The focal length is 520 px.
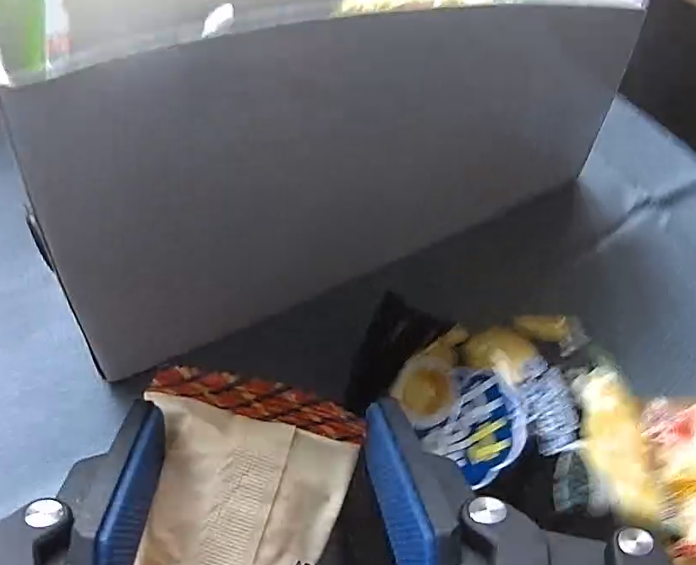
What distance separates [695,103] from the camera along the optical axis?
0.882 m

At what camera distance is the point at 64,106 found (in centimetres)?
9.5

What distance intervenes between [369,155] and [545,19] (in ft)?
0.306

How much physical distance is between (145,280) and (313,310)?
0.079 metres

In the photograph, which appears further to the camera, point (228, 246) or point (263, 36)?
point (228, 246)

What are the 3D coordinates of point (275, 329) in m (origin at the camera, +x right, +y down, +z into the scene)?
(-0.028, 0.018, 0.202)

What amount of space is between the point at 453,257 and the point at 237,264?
0.113 meters

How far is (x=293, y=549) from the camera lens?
10.8 cm

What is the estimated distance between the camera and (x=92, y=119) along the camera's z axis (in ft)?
0.332

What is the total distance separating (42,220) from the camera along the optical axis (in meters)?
0.112

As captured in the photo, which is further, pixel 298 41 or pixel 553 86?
pixel 553 86

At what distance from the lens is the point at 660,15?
682mm

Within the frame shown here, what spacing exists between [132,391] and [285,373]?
0.057 metres

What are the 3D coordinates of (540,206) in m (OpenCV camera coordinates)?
(0.110, -0.042, 0.280)

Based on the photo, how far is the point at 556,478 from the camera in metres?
0.149

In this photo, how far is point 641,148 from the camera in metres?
0.351

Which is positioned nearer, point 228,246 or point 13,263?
point 228,246

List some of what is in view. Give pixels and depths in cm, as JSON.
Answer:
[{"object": "tan snack packet", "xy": [238, 539], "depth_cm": 10.7}]
